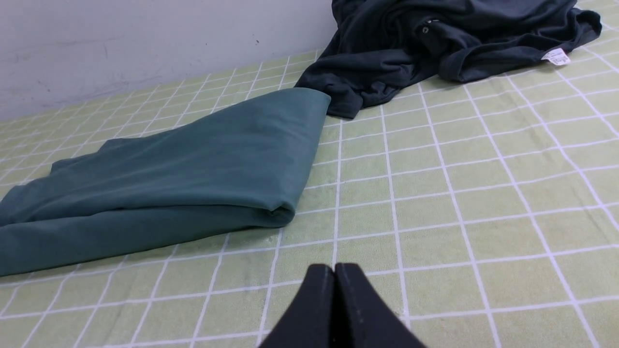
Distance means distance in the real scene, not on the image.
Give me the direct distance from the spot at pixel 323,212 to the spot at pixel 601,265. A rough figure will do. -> 21 centimeters
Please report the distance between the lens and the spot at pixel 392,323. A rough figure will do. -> 8 centimeters
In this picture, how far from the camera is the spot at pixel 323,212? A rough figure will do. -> 39 centimeters
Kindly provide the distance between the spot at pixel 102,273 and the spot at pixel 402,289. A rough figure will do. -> 26 centimeters
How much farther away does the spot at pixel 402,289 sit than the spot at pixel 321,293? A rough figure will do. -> 20 centimeters
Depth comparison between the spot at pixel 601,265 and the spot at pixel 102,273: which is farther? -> The spot at pixel 102,273
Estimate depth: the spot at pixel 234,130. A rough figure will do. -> 46 centimeters
